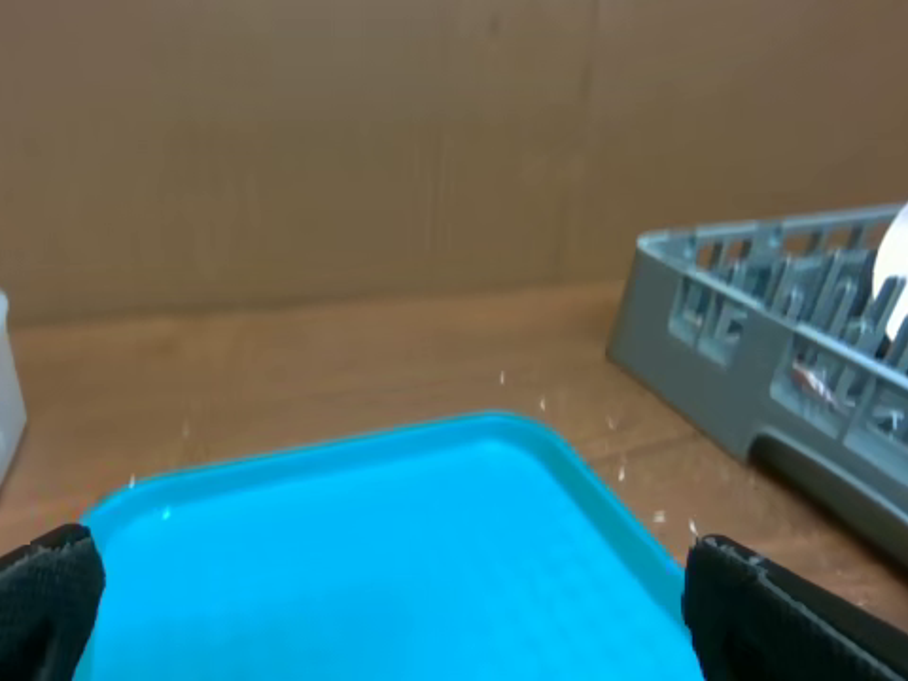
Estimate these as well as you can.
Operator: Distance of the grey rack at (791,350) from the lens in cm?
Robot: 38.0 cm
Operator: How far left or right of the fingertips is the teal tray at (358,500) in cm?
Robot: 2.3 cm to the left
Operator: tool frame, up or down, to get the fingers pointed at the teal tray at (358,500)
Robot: down
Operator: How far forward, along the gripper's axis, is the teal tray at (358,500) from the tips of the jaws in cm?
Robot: 22.6 cm
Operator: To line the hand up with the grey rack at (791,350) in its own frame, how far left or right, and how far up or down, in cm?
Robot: 24.7 cm to the right; 9.9 cm down
